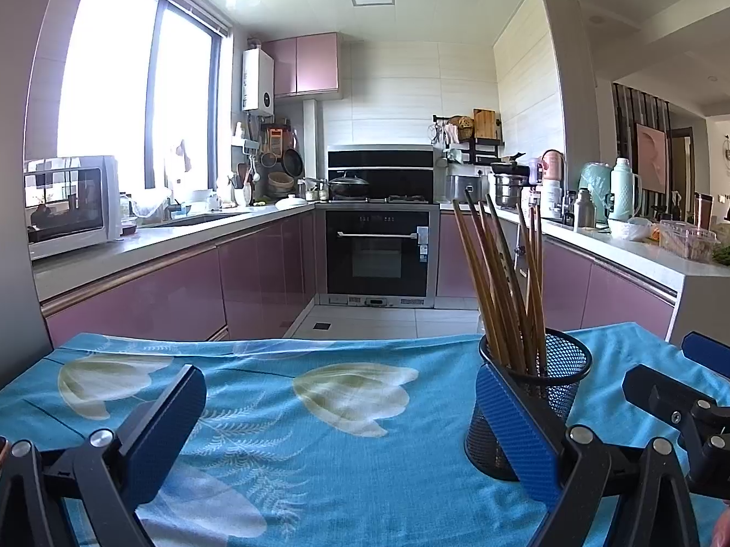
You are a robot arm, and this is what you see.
From the camera's own point of view, is the microwave near (71,195) toward its left or right?
[A] left
[B] right

A

Would rotating the camera to the left push the microwave near (71,195) further from the centre of view?
[A] yes
[B] no

B

